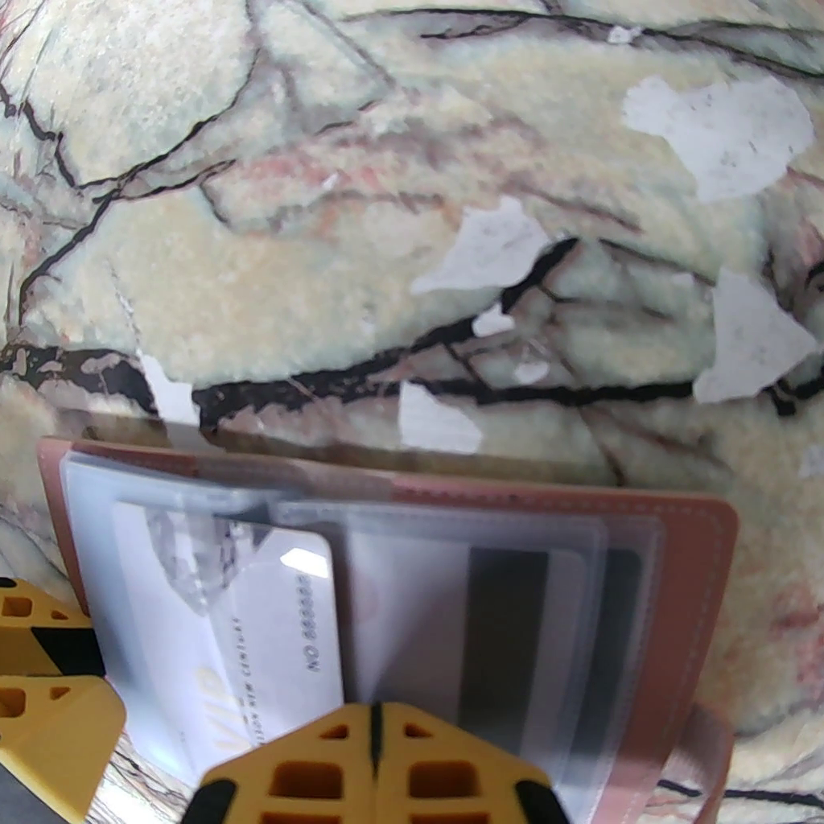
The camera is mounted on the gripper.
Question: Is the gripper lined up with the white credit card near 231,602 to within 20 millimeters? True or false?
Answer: false

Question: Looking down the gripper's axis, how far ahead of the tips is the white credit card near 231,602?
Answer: ~19 millimeters

